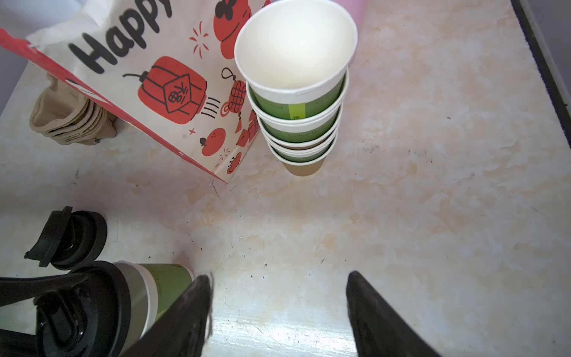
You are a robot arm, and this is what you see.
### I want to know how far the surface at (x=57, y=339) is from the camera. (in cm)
It's roughly 16.6 centimeters from the lens.

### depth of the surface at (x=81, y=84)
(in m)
The surface at (x=81, y=84) sits about 0.120 meters away.

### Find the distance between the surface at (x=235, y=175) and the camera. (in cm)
It's roughly 34.3 centimeters from the lens.

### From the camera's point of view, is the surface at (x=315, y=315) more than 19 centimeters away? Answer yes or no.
Yes

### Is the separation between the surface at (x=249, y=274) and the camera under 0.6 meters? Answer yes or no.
Yes

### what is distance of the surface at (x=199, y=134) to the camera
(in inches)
8.4 inches.

